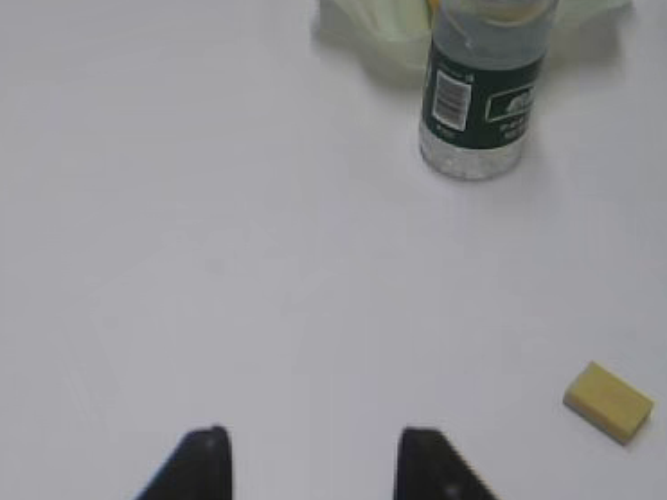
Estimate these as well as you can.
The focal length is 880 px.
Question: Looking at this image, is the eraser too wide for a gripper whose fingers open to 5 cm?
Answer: No

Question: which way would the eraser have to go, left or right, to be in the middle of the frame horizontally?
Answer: left

